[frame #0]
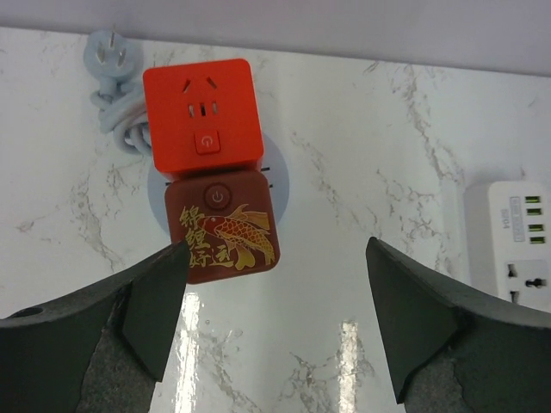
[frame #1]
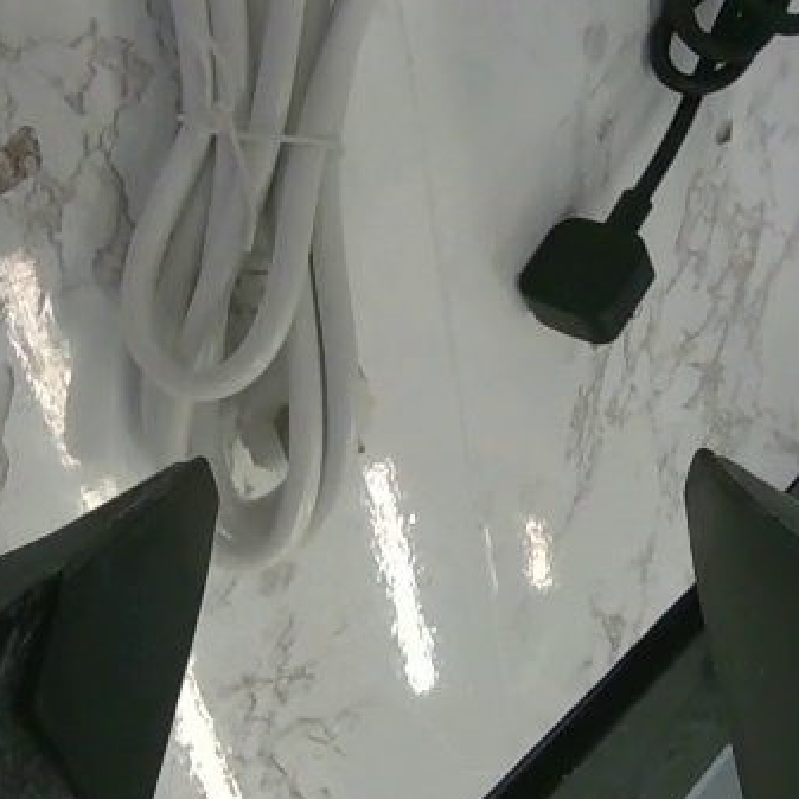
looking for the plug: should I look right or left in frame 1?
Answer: Right
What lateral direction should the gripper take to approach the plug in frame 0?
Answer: Left
